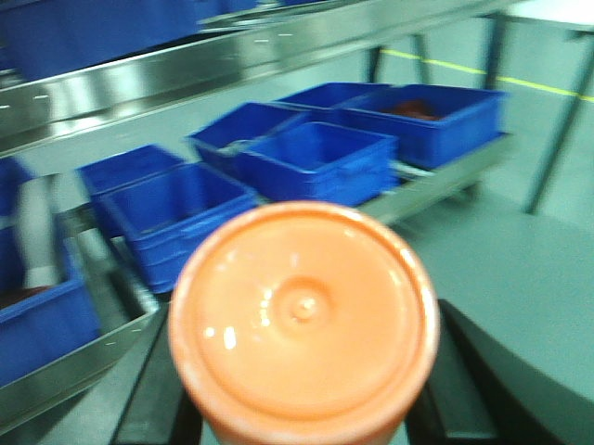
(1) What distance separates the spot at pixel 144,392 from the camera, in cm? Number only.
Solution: 8.8
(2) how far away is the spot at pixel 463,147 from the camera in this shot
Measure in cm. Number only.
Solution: 171.9
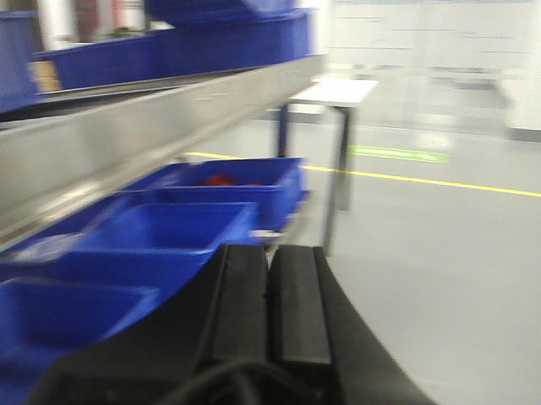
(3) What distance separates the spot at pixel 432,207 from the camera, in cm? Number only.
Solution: 273.0
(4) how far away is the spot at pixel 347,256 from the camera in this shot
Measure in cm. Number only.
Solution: 215.0
